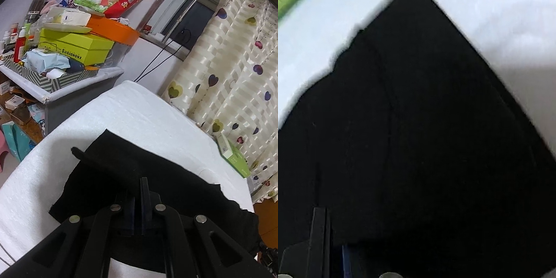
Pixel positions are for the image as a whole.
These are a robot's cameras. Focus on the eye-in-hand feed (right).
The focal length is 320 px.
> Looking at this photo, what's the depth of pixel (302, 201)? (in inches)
Approximately 7.7 in.
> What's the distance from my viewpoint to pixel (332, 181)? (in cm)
It's roughly 18.4 cm from the lens.
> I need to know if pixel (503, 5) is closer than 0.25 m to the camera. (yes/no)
yes
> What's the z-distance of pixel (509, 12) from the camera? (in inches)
Looks like 7.2 in.
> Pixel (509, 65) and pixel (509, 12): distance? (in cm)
I'd say 4.1 cm.
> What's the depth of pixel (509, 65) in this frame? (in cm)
That's 16.6 cm.
